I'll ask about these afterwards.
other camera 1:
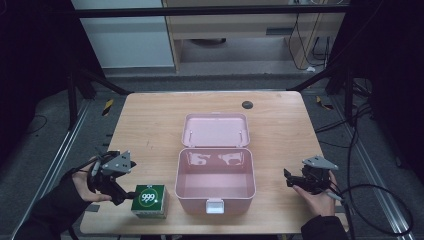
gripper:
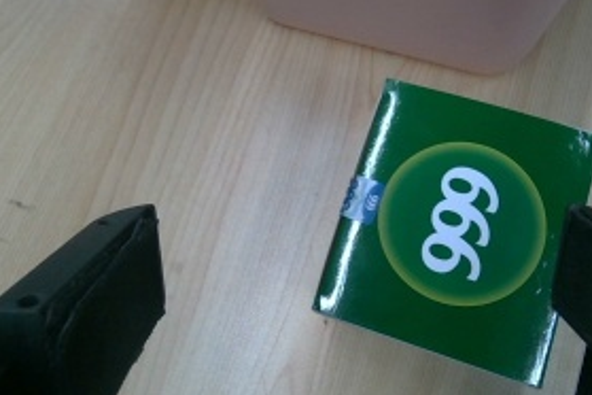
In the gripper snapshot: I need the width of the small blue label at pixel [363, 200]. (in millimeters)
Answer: approx. 11 millimeters
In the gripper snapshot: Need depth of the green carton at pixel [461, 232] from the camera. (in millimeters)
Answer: approx. 149 millimeters
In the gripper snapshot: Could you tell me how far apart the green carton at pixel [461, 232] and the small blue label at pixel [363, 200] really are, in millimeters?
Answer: approx. 33 millimeters
